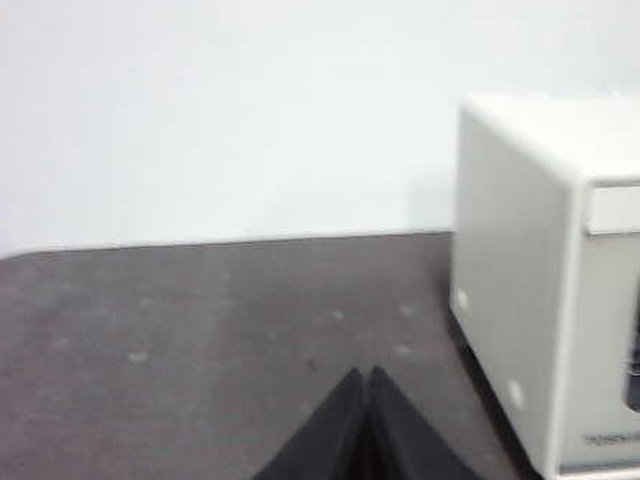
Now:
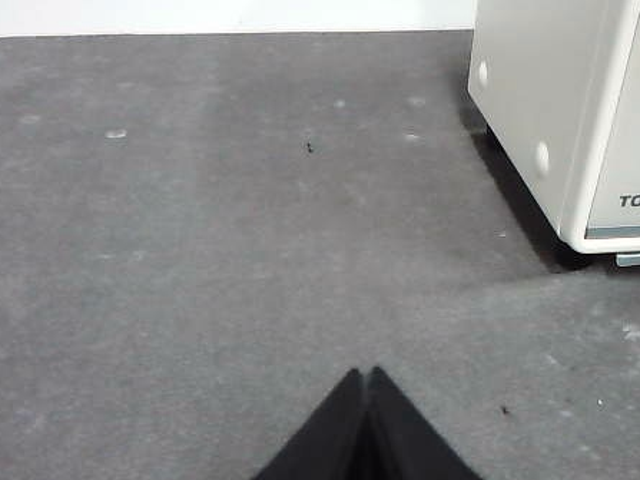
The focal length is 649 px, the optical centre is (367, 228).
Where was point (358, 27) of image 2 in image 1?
[355, 232]
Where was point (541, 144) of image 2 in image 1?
[514, 382]
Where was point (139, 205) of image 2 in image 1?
[158, 435]
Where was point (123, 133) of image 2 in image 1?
[144, 355]
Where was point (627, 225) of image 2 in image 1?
[594, 462]
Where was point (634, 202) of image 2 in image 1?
[598, 442]
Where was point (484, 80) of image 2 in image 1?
[464, 306]
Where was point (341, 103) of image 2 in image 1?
[340, 315]
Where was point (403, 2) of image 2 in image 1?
[393, 210]
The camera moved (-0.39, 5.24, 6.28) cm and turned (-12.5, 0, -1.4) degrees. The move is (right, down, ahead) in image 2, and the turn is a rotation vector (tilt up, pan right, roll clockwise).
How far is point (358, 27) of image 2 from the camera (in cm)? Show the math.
Match in image 1: (355, 232)
Lens distortion: small
With the camera's turn undone = (355, 232) rotated by (12.5, 0, 1.4) degrees = (356, 88)
Shift in y = 88 - 27 = 61 px
Pixels from centre = 88 - 228 = -140 px
Depth = (focal length · move down - pixels from centre · move ahead) / shift = (649 · 5.24 - (-140) · 6.28) / 61 = (3400.76 - (-879.2)) / 61 = 4279.96 / 61 = 70.2 cm
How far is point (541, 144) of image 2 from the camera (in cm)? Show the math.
Match in image 1: (514, 382)
Lens distortion: small
With the camera's turn undone = (514, 382) rotated by (12.5, 0, 1.4) degrees = (508, 241)
Shift in y = 241 - 144 = 97 px
Pixels from centre = 241 - 228 = 13 px
Depth = (focal length · move down - pixels from centre · move ahead) / shift = (649 · 5.24 - 13 · 6.28) / 97 = (3400.76 - 81.64) / 97 = 3319.12 / 97 = 34.2 cm
